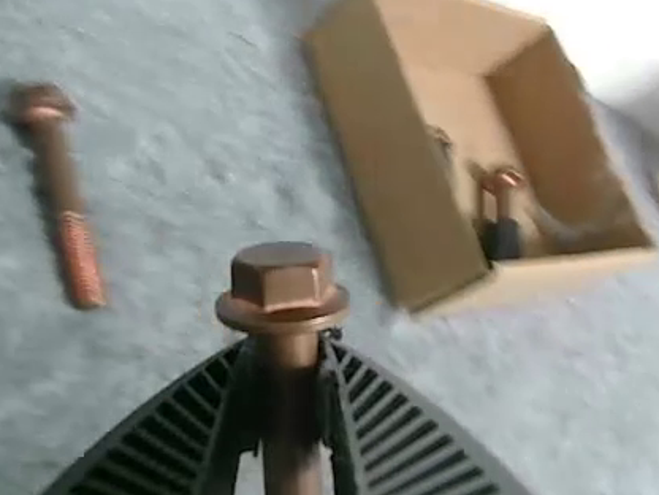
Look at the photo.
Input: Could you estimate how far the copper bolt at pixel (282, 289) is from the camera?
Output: About 0.111 metres.
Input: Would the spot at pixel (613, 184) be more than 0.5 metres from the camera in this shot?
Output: no
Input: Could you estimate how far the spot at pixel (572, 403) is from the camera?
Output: Around 0.366 metres.
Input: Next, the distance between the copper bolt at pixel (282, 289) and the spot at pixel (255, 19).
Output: They're about 0.269 metres apart.
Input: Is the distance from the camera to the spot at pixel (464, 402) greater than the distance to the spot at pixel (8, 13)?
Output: yes
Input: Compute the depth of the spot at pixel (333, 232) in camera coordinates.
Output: Approximately 0.313 metres.
